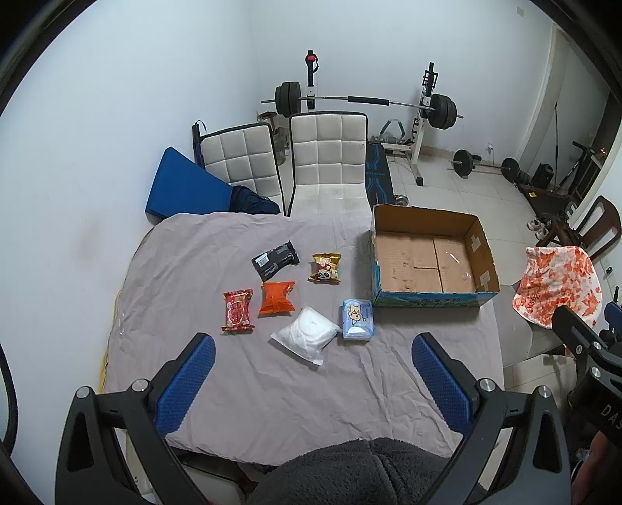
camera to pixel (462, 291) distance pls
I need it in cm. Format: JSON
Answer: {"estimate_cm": 61.7}
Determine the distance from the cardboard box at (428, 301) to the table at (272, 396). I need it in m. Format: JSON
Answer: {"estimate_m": 0.456}
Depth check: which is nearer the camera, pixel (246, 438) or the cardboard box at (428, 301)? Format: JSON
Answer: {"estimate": "pixel (246, 438)"}
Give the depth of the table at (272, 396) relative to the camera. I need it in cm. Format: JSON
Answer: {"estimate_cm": 50.7}
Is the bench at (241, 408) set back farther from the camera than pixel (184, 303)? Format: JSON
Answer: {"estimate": false}
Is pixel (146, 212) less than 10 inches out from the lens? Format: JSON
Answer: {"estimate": false}
